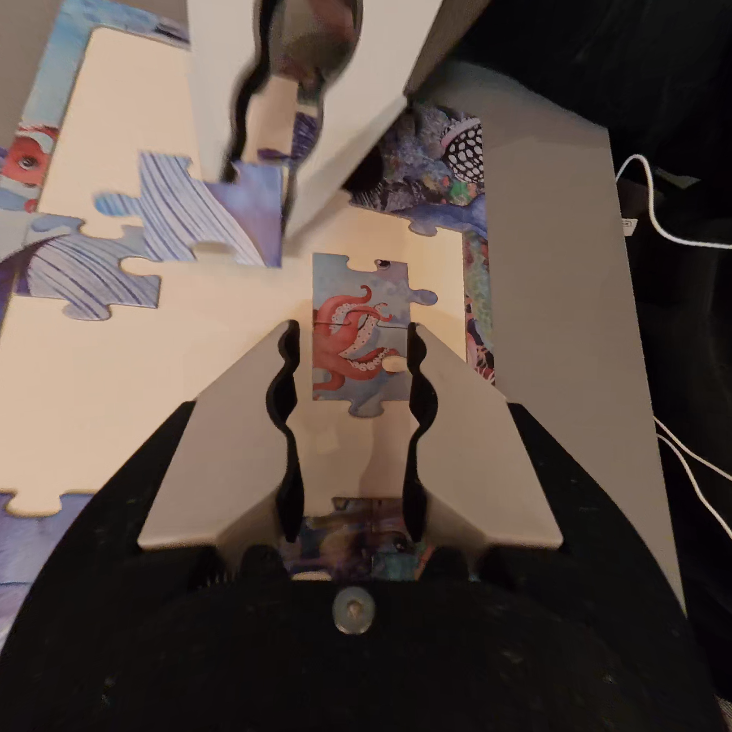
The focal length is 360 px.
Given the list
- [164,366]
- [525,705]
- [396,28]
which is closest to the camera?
[525,705]

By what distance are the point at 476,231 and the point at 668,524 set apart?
18.3cm

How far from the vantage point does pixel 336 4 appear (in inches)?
5.86

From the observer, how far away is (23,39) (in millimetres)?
153

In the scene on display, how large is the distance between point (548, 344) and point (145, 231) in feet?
0.629

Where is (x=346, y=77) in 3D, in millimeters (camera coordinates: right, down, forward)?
(-6, -91, 113)

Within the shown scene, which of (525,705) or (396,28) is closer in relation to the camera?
(525,705)

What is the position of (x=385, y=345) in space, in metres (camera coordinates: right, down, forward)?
(0.009, -0.010, 0.169)

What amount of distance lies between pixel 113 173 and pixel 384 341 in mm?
137

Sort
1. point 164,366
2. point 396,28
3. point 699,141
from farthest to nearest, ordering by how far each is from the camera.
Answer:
point 699,141 > point 164,366 > point 396,28

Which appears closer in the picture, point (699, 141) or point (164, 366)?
point (164, 366)

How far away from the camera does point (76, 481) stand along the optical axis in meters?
0.124

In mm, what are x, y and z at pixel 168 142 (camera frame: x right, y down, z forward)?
(-89, -101, 161)

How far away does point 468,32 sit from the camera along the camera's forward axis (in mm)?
219

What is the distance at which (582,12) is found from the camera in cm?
20.0

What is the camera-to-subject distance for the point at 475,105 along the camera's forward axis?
0.730 ft

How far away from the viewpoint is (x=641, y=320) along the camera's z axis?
8.90 inches

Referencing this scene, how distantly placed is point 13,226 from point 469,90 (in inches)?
9.74

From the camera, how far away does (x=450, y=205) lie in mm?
198

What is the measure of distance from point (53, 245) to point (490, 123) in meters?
0.239

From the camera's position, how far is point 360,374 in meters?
0.162

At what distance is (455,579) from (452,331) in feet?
0.448
